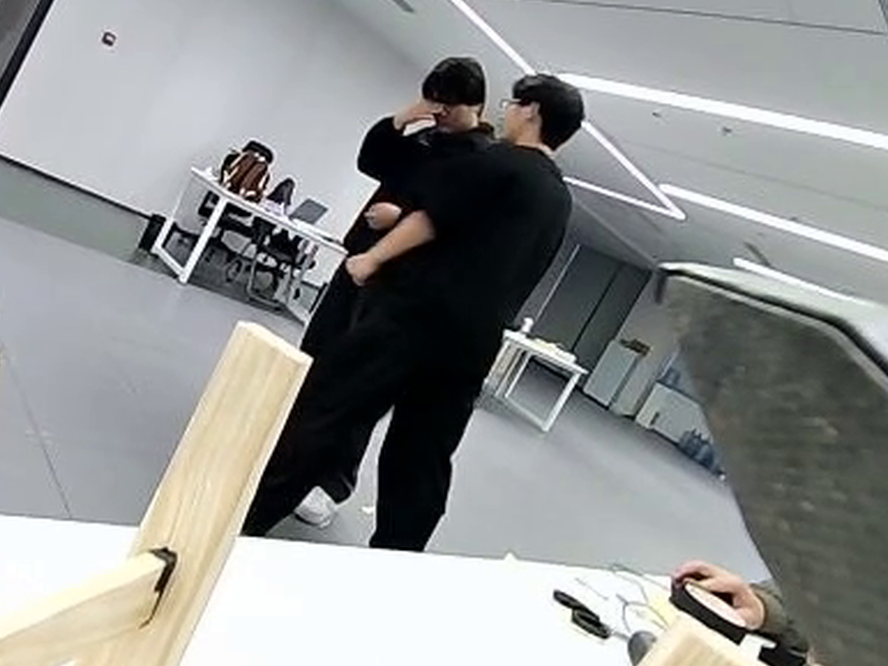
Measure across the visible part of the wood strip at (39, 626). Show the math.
Physical size ≈ 1.9 cm
Edge pixels: (29, 604), (57, 665)
Apparent size = √((57 - 29)² + (665 - 604)²) = 67 px
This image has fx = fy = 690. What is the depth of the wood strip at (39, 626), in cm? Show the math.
Depth = focal length · physical size / apparent size = 690 · 1.9 / 67 = 19.6 cm
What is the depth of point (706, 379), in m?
0.085
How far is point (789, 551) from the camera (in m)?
0.071
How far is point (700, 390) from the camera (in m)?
0.086
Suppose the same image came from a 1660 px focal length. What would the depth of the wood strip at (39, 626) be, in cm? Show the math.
Depth = focal length · physical size / apparent size = 1660 · 1.9 / 67 = 47.1 cm
